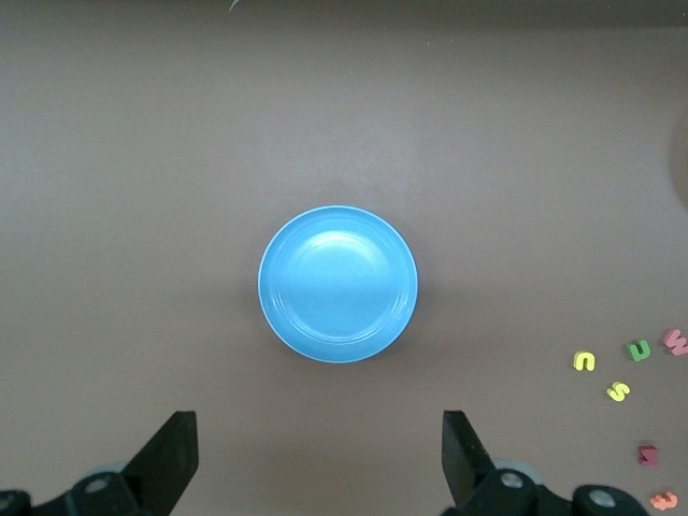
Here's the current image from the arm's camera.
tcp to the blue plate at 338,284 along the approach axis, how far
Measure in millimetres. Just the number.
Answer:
370
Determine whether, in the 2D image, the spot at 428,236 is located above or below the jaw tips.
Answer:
above
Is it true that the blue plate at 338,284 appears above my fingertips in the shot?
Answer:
yes
